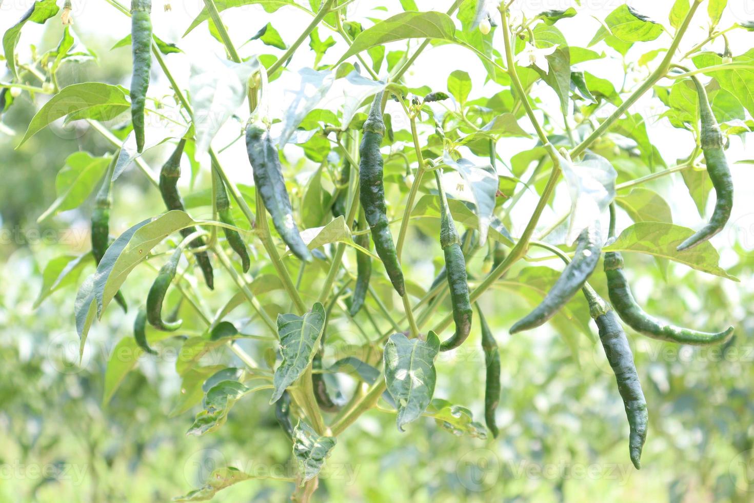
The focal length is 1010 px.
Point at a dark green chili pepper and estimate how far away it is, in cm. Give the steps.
Pixel: (377, 193)
Endpoints: (375, 95), (398, 294)
Span in pixels = √((398 - 375)² + (294 - 95)²) = 200 px
Physical span ≈ 11.0 cm
Distance = focal length × physical span / span in pixels = 1010 × 11.0 / 200 = 55.5 cm
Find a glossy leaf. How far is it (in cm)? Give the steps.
Pixel: (410, 374)
Endpoints: (402, 430), (412, 339)
Span in pixels = √((412 - 402)² + (430 - 339)²) = 92 px
Physical span ≈ 4.9 cm
Distance = focal length × physical span / span in pixels = 1010 × 4.9 / 92 = 53.8 cm
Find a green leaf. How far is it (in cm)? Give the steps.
Pixel: (122, 266)
Endpoints: (77, 329), (173, 210)
Span in pixels = √((173 - 77)² + (329 - 210)²) = 153 px
Physical span ≈ 8.3 cm
Distance = focal length × physical span / span in pixels = 1010 × 8.3 / 153 = 54.8 cm
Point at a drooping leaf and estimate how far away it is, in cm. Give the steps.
Pixel: (667, 246)
Endpoints: (622, 232), (736, 279)
Span in pixels = √((736 - 622)² + (279 - 232)²) = 123 px
Physical span ≈ 7.0 cm
Distance = focal length × physical span / span in pixels = 1010 × 7.0 / 123 = 57.5 cm
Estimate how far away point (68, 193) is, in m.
0.77
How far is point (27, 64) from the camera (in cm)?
70.4
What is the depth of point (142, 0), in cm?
54.3
